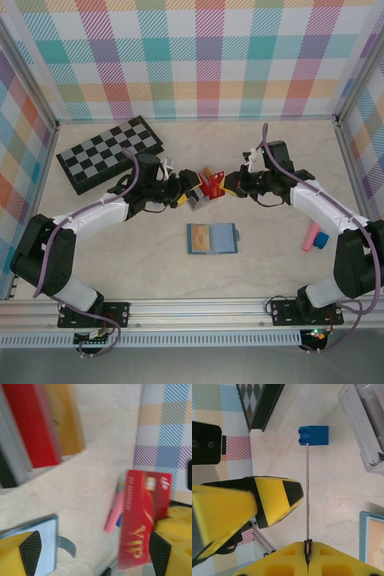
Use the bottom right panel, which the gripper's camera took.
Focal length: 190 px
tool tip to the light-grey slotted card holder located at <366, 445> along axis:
4.8 in
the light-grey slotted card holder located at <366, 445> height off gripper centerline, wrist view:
0.7 in up
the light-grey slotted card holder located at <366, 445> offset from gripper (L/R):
2.4 in right
